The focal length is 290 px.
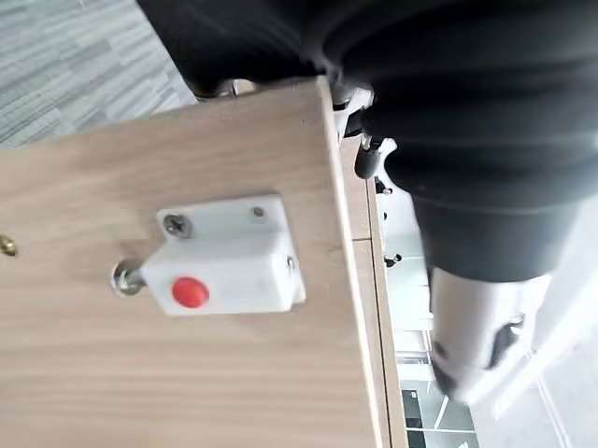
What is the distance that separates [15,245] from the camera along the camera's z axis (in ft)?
0.427

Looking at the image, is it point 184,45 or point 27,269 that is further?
point 27,269

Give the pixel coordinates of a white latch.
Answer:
(225, 266)

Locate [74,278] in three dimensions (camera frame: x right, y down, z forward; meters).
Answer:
(-0.098, 0.016, 0.126)

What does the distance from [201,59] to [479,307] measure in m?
0.102

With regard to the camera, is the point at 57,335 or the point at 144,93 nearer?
the point at 57,335

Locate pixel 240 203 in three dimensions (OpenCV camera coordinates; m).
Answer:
(-0.021, -0.012, 0.098)

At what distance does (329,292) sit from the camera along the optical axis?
110 millimetres

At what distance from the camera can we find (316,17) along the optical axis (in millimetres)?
61

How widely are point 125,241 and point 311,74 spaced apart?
9.1 cm

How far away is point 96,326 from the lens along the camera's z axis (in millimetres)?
134

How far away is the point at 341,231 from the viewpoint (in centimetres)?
9.9

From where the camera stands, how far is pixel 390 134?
71mm

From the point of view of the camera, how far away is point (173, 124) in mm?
92

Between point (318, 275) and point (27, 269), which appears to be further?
point (27, 269)

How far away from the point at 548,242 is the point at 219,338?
11.8cm

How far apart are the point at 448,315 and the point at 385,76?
0.065 meters

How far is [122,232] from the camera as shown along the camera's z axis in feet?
0.371
